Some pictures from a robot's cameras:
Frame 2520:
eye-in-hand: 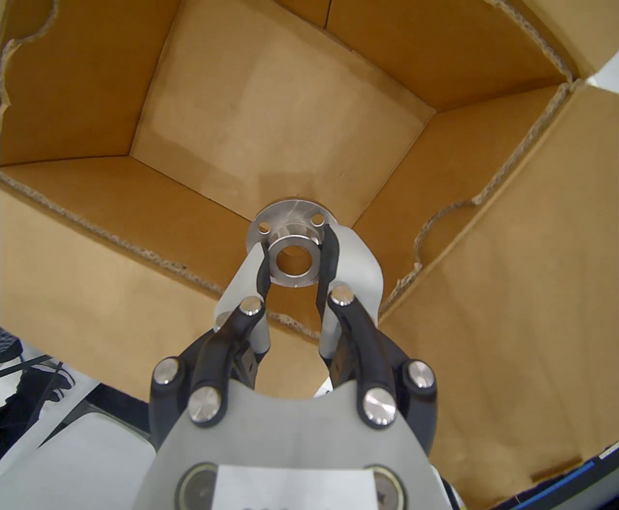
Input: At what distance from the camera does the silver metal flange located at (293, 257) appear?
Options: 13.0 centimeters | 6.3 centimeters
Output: 13.0 centimeters
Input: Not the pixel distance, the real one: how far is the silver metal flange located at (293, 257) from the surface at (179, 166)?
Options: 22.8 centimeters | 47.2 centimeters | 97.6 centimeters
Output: 22.8 centimeters
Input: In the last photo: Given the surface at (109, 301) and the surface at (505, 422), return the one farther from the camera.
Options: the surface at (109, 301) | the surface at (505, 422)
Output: the surface at (109, 301)
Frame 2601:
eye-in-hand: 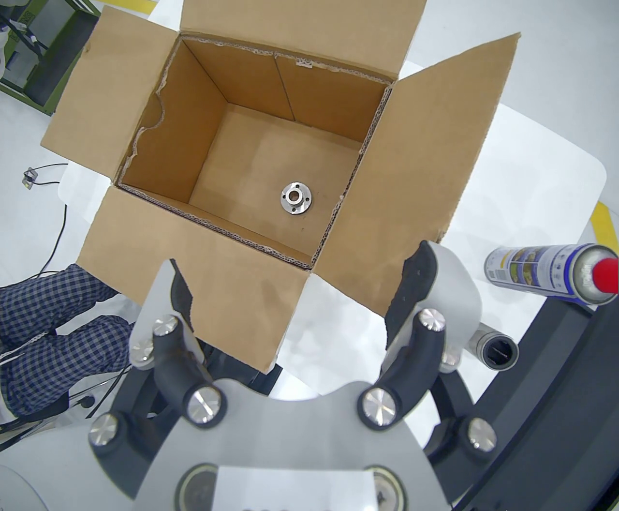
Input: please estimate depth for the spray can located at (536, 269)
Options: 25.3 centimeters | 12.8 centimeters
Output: 25.3 centimeters
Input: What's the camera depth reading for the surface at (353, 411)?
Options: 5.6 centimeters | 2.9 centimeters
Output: 5.6 centimeters
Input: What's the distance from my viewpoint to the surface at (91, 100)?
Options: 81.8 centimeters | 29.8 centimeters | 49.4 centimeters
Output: 29.8 centimeters
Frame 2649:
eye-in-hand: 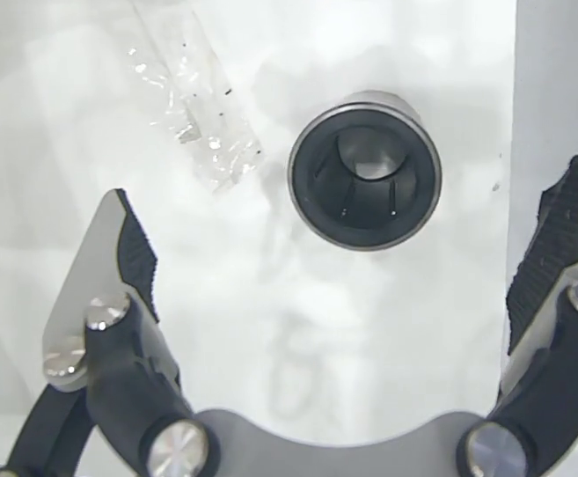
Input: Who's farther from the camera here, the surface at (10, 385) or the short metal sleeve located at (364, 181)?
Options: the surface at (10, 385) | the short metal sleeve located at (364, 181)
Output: the surface at (10, 385)
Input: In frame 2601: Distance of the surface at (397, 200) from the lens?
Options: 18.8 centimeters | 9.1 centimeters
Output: 18.8 centimeters
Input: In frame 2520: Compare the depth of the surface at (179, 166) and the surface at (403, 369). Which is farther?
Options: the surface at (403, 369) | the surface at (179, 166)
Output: the surface at (179, 166)
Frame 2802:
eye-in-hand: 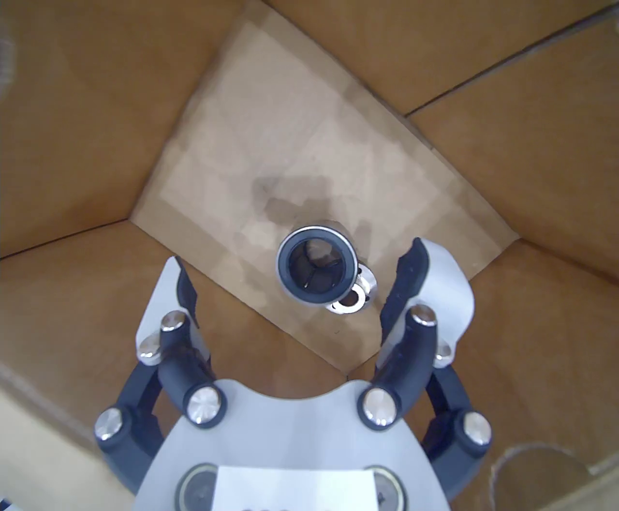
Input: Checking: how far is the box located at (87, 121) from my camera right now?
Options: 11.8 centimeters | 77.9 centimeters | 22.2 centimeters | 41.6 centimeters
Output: 11.8 centimeters
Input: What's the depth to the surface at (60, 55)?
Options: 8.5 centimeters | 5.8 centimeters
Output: 8.5 centimeters
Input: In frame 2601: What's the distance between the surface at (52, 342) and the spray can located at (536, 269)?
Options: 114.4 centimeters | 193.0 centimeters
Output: 114.4 centimeters
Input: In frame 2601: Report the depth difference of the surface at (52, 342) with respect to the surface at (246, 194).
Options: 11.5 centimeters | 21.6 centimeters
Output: 21.6 centimeters
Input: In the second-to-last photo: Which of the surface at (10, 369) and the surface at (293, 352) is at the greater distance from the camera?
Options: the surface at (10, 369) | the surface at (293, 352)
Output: the surface at (10, 369)
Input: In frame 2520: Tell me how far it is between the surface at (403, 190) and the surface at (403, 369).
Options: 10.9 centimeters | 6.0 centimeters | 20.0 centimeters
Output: 20.0 centimeters
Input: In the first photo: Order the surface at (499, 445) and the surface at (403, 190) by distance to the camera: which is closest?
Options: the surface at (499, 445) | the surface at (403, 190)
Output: the surface at (499, 445)
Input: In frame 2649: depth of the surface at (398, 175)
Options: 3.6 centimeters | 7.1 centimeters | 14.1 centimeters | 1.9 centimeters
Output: 14.1 centimeters
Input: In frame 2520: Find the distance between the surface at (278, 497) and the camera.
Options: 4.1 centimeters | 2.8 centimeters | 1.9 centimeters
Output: 4.1 centimeters
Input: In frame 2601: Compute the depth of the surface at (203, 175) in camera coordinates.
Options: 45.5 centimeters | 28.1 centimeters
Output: 45.5 centimeters
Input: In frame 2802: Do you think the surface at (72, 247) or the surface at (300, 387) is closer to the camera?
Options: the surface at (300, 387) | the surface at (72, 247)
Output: the surface at (72, 247)
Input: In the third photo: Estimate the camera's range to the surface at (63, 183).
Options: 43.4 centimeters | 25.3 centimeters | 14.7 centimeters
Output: 25.3 centimeters
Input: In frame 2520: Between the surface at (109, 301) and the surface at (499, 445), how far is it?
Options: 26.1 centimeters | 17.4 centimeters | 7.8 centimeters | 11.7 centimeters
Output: 26.1 centimeters
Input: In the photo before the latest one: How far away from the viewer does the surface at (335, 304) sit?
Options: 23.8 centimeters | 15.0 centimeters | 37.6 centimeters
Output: 23.8 centimeters
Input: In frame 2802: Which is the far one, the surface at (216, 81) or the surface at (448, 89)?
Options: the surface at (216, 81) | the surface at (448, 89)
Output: the surface at (216, 81)
